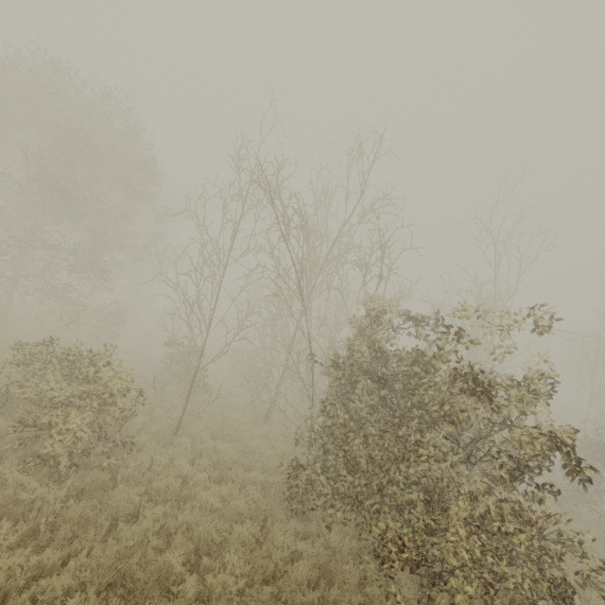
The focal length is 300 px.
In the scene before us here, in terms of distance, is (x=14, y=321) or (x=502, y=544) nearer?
(x=502, y=544)

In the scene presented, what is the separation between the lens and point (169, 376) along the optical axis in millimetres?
16641

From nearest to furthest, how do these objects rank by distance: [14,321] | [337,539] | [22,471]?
[22,471]
[337,539]
[14,321]

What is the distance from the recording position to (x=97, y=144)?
693 inches

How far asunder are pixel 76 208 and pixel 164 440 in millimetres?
11324

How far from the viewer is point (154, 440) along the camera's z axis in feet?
32.3

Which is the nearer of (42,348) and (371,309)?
(371,309)

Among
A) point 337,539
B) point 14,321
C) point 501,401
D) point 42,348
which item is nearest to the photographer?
point 501,401

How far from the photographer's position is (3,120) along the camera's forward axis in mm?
15703

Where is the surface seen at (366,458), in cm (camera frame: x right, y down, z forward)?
(148, 361, 702)

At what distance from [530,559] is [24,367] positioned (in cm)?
1304

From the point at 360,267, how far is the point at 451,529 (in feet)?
21.1

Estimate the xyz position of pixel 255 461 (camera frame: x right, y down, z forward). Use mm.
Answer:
(-1642, 5591, 10617)

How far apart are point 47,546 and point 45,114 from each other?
2138 centimetres

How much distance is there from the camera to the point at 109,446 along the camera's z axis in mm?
7805

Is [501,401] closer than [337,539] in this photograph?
Yes

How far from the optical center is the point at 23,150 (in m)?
12.8

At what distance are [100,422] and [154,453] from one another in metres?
2.19

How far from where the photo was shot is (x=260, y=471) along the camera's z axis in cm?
935

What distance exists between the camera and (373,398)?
24.1 feet

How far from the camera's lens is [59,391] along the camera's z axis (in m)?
6.73

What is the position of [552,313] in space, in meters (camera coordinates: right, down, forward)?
(4.31, 0.19, 5.22)

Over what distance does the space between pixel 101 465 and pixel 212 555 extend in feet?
11.4
